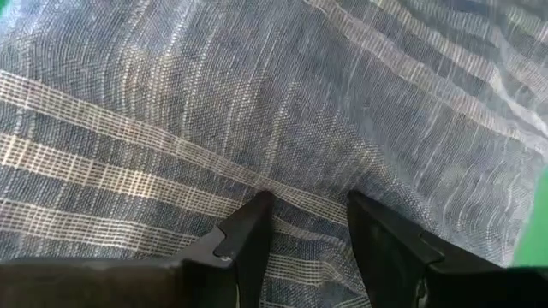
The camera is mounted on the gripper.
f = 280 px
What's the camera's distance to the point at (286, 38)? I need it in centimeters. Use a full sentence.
Measured from the camera, the point at (286, 38) is 10.2 centimeters away.
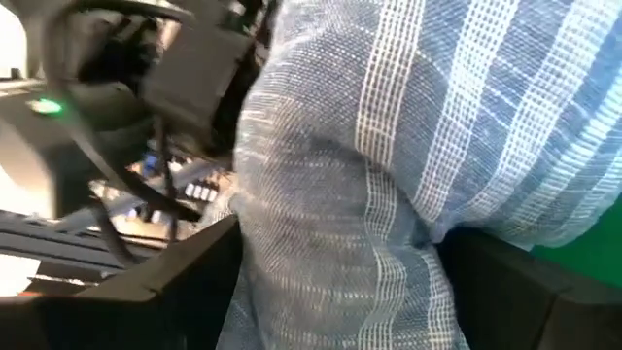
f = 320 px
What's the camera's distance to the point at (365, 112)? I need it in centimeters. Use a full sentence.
Measured from the camera, the point at (365, 112) is 6.8 centimeters away.
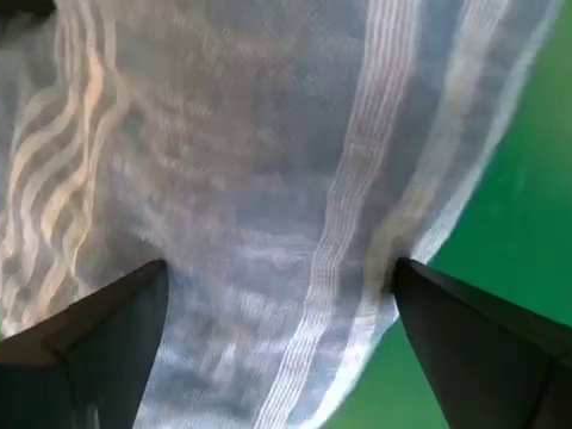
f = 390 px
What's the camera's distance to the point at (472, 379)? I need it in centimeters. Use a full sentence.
Measured from the camera, the point at (472, 379) is 7.9 centimeters away.
